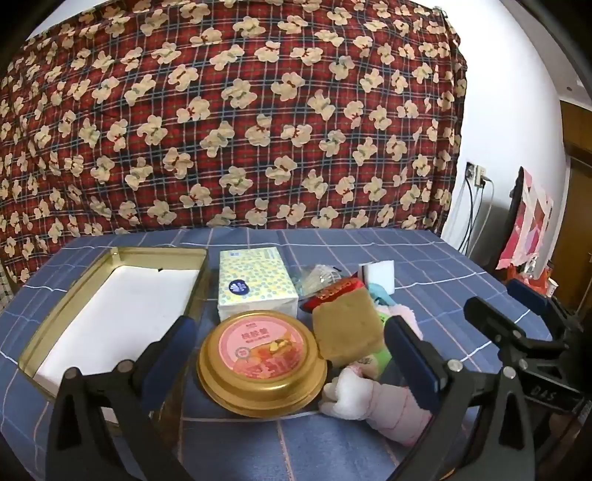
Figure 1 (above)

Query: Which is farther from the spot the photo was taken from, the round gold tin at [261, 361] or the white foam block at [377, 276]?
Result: The white foam block.
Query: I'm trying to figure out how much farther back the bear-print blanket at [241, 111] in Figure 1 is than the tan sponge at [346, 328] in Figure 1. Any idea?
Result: ~21.8 centimetres.
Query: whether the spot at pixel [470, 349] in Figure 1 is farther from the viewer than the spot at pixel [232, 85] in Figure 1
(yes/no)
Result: No.
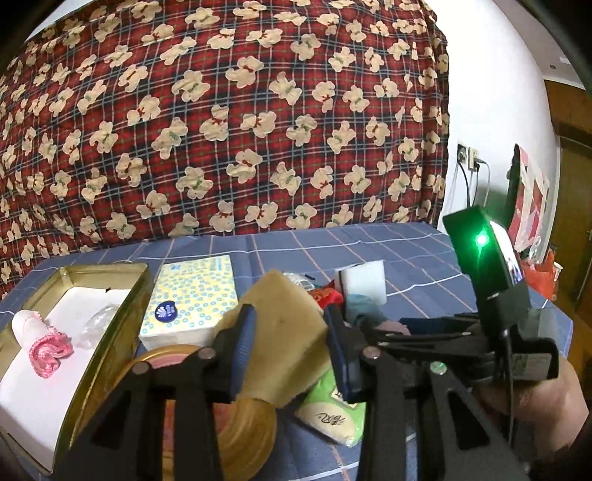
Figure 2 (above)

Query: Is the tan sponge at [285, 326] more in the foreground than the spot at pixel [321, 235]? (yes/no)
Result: Yes.
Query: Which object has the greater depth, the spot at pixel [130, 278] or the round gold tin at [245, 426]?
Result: The spot at pixel [130, 278].
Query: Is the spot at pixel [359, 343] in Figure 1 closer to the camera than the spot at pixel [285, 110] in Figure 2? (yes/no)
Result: Yes.
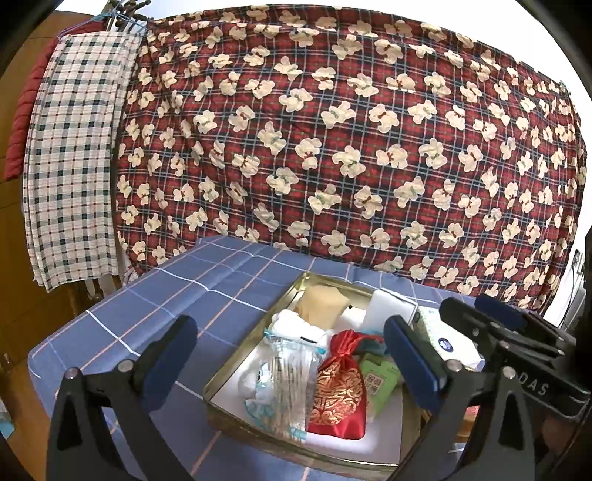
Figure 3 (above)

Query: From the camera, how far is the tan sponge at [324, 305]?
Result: ~27.7 centimetres.
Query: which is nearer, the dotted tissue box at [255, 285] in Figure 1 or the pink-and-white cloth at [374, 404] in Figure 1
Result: The pink-and-white cloth.
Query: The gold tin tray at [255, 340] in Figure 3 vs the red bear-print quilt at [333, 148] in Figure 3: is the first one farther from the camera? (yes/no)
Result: No.
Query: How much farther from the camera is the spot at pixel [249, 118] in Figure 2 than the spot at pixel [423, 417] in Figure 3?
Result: 23.0 centimetres.
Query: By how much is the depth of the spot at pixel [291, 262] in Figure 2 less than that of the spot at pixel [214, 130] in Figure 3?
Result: 12.2 centimetres.
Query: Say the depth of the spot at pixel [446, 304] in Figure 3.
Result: ~12.8 centimetres.
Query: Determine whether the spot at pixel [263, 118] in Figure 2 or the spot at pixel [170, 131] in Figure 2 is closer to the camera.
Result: The spot at pixel [170, 131] in Figure 2.
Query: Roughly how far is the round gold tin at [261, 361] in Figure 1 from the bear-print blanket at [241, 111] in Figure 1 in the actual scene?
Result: ~47.5 centimetres.
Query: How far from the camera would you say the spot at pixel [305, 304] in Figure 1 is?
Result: ~31.2 centimetres.
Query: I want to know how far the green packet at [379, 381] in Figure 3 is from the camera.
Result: ~19.4 centimetres.
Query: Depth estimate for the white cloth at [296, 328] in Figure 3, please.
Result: ~25.3 centimetres.
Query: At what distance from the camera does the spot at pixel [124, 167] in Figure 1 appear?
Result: ~40.1 centimetres.
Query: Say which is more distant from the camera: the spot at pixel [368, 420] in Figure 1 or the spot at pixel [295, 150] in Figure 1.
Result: The spot at pixel [295, 150] in Figure 1.
